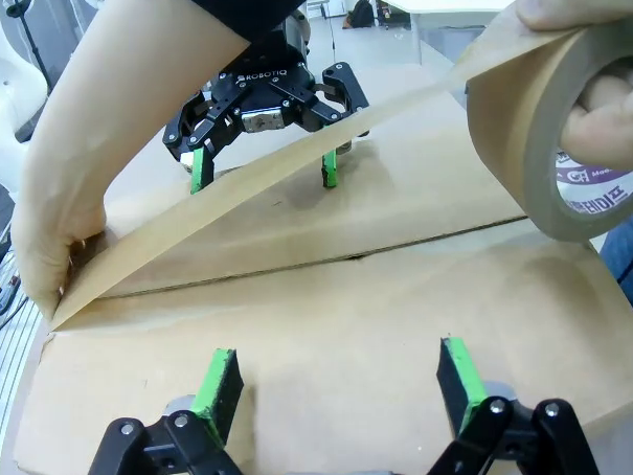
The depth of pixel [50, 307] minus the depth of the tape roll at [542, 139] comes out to 97 mm.
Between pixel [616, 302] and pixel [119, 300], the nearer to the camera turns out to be pixel [616, 302].
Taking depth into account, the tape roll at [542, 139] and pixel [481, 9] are 1348 mm apart.
